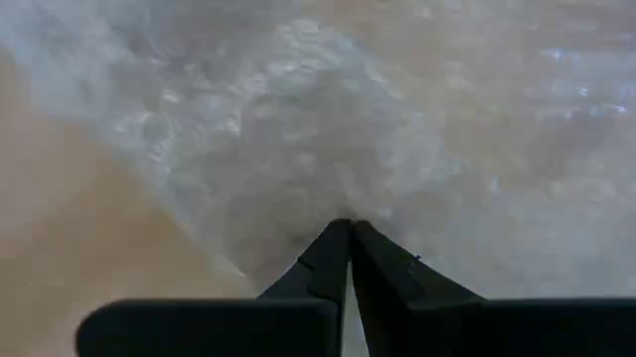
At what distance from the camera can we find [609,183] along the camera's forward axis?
11.6cm

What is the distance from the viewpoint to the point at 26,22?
3.91 inches

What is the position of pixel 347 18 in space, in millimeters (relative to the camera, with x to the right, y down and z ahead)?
(9, -55, 107)

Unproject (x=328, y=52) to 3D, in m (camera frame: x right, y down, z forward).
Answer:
(0.003, -0.043, 0.107)

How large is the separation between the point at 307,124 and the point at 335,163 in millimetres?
16

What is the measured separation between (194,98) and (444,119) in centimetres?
8.4

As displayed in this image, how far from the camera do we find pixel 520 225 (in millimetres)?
113

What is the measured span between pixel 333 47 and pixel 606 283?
0.130m

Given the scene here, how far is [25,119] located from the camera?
100 millimetres

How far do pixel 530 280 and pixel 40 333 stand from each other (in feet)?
0.540

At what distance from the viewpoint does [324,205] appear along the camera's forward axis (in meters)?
0.108

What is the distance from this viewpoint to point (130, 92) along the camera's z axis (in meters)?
0.102

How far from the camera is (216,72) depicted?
0.104 meters

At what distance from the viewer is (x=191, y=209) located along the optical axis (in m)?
0.104

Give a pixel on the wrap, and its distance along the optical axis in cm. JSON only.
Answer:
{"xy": [298, 129], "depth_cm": 10.7}
